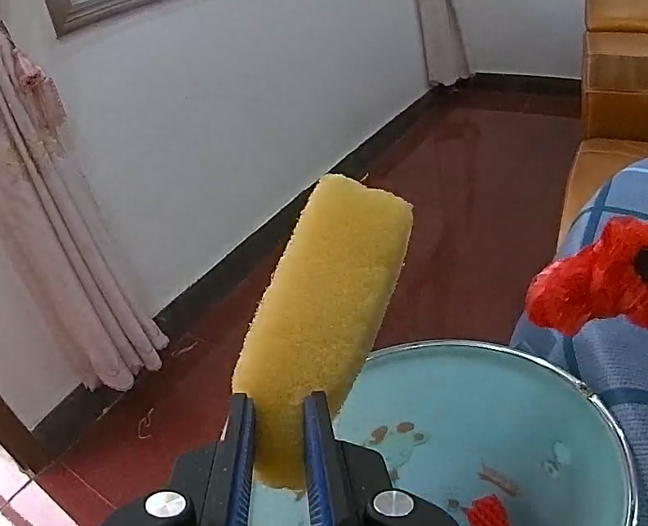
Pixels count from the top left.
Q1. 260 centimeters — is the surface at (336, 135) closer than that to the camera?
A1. yes

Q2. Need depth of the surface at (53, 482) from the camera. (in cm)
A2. 98.3

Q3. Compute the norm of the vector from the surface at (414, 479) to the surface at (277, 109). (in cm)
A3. 137.7

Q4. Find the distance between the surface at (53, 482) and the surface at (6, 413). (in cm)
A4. 20.6

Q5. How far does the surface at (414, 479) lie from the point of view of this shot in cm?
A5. 40.5

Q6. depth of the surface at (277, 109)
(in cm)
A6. 157.7

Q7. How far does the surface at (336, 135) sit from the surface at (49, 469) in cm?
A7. 149.6

